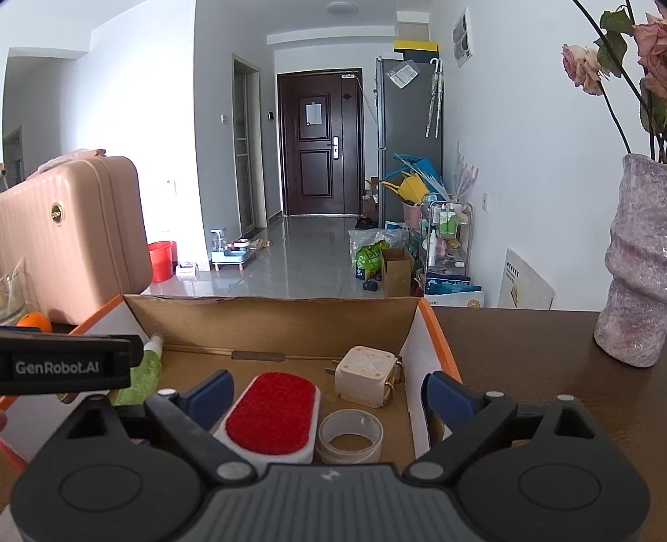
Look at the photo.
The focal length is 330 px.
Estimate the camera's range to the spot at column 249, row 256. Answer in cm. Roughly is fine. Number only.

308

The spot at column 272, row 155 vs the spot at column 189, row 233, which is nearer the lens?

spot at column 189, row 233

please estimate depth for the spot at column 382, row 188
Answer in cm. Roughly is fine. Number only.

278

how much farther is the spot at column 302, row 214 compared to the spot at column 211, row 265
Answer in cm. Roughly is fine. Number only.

194

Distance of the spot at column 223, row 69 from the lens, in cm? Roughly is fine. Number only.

263

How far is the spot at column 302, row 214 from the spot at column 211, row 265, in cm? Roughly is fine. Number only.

218

